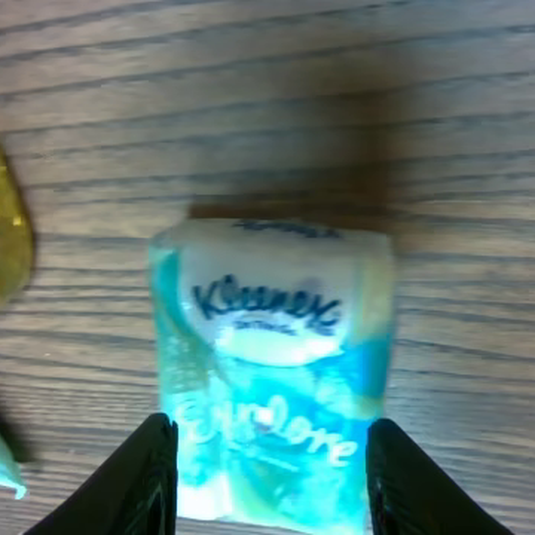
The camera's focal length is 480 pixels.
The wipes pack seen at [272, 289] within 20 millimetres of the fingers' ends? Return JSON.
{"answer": false}
